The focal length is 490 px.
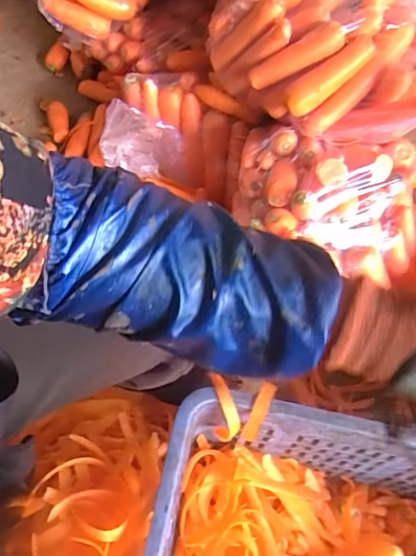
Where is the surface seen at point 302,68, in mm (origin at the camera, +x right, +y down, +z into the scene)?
(133, -295, 694)

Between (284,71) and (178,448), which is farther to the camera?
(284,71)

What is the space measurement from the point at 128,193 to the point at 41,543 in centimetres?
37.8

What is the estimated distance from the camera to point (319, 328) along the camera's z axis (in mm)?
294

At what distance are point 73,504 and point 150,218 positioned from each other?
34.8cm

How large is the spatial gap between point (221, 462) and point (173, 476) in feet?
0.482

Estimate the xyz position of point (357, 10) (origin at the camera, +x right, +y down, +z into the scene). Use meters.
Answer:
(0.198, -0.354, 0.655)

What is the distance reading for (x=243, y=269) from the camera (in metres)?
0.300

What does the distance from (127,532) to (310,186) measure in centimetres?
48.7

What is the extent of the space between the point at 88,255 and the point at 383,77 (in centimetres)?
53.6

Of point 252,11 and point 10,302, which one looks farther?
point 252,11

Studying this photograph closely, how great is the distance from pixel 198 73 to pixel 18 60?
612mm

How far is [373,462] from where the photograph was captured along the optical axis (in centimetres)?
60.2

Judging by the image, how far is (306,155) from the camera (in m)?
0.724

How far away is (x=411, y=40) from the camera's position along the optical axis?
2.192 feet

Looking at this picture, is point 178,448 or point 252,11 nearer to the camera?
point 178,448

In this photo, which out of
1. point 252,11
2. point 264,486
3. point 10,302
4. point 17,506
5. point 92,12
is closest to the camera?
point 10,302

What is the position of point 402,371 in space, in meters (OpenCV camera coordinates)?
(0.117, 0.056, 0.299)

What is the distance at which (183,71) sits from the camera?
0.901 metres

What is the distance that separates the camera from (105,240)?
296 mm

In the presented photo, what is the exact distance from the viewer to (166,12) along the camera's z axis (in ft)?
3.274

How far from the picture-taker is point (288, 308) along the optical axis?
0.971 ft

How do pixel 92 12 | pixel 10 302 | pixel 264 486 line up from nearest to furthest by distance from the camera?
pixel 10 302 < pixel 264 486 < pixel 92 12
